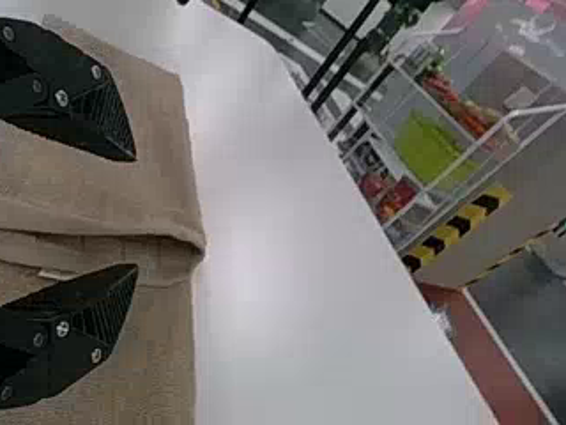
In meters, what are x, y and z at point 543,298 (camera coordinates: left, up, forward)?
(-3.077, -1.014, 4.581)

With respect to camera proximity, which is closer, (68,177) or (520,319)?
(68,177)

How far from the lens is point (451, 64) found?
90.77 inches

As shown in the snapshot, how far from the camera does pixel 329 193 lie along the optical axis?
629mm

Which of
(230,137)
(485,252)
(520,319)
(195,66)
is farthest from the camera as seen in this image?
(520,319)

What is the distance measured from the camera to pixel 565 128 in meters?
1.938

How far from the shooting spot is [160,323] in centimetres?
27.9

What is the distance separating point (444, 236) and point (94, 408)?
2.350 metres

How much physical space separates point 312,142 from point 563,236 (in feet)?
23.398

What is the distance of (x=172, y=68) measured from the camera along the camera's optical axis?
0.618 m

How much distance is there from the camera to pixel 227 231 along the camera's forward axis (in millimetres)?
417

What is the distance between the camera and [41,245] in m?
0.262

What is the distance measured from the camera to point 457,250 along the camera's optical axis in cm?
247.2

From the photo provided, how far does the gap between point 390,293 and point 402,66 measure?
169.1 centimetres

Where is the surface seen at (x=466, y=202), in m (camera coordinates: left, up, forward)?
(-1.036, 0.055, 2.196)

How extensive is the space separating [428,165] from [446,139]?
156mm

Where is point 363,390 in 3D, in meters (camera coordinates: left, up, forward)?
(-0.077, -0.170, 0.368)

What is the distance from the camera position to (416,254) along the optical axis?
2.411 meters

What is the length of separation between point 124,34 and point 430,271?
2.437 meters

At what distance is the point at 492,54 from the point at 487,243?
3.811 feet

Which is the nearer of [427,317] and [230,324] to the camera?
[230,324]

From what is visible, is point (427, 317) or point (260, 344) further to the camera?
point (427, 317)

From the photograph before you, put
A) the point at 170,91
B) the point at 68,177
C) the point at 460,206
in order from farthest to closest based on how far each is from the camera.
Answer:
the point at 460,206 → the point at 170,91 → the point at 68,177
